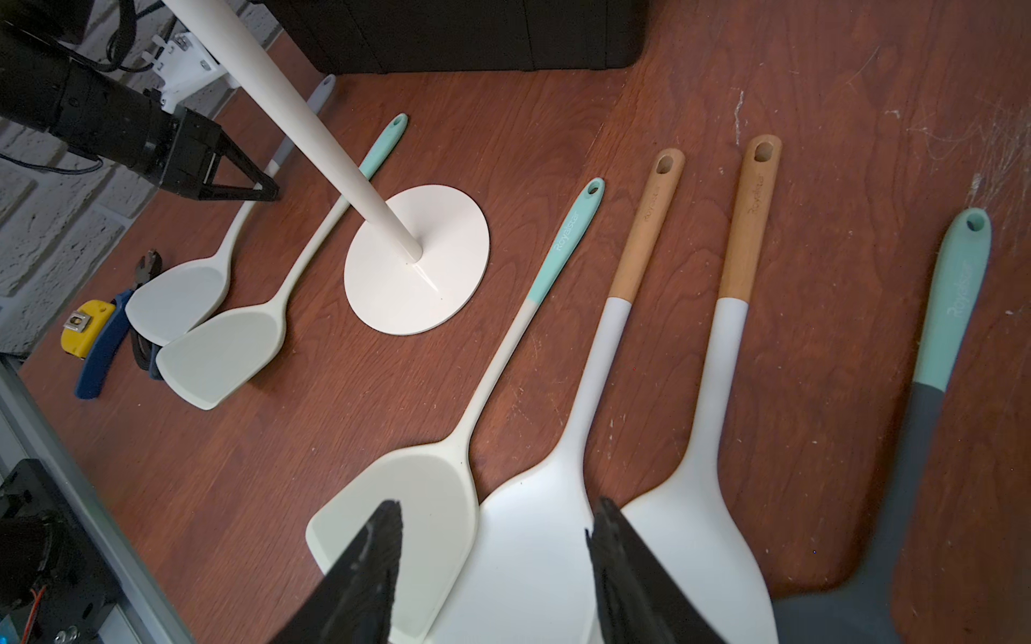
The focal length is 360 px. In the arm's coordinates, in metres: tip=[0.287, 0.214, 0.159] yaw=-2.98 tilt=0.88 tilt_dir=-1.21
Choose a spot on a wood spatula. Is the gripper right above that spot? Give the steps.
Wood spatula: pixel (530, 529)
Where the gripper would land: (552, 496)
Offset right in the image ~ -0.015 m
Offset up in the image ~ -0.018 m
Image right, in the arm's axes = (cos(yaw), sin(yaw)) = (cos(-2.98), sin(-2.98)) = (-0.987, -0.161)
Image up, in the arm's axes = (-sin(yaw), cos(yaw)) = (0.161, -0.987)
Move = offset right * image right + offset up * image up = -0.015 * (-0.987, -0.161) + (-0.018) * (0.161, -0.987) = (0.012, 0.020) m
New position = tip + move = (0.287, 0.214) + (0.012, 0.020) = (0.299, 0.234) m
Distance to move = sqrt(0.012**2 + 0.020**2) = 0.023 m
Lined up (within 0.02 m)? 0.023 >= 0.02, so no
